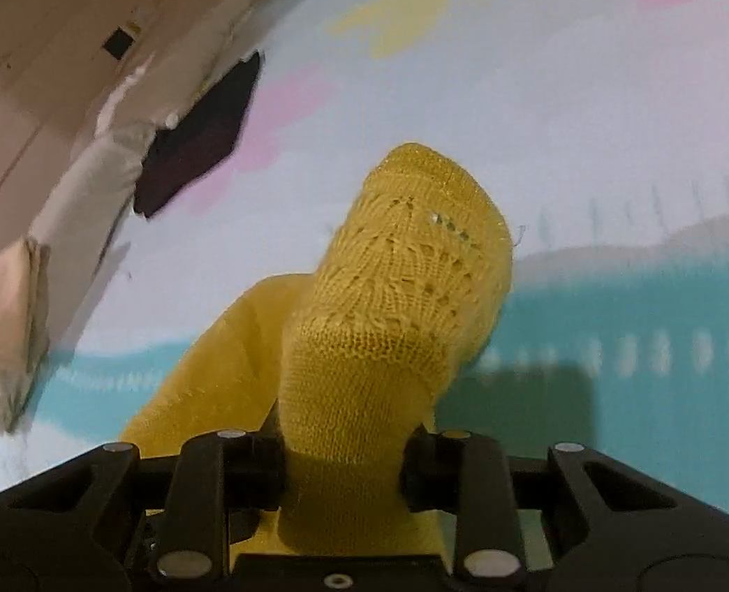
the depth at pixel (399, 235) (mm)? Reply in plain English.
Looking through the camera, pixel (399, 235) is about 120 millimetres away.

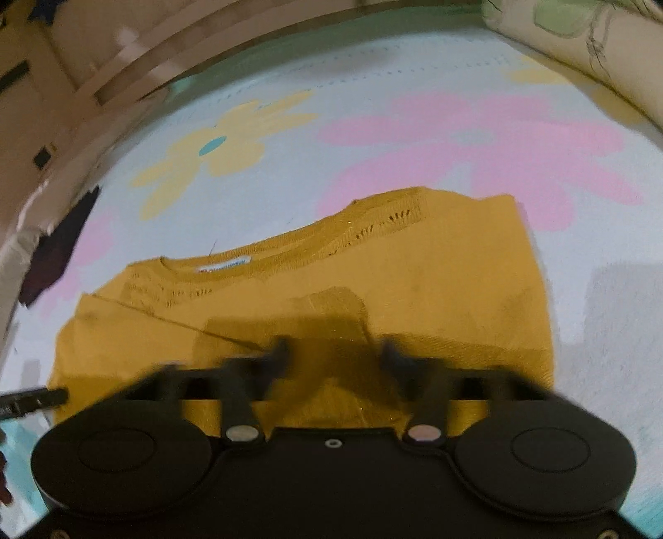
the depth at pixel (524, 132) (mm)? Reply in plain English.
Looking through the camera, pixel (524, 132) is about 214 millimetres away.

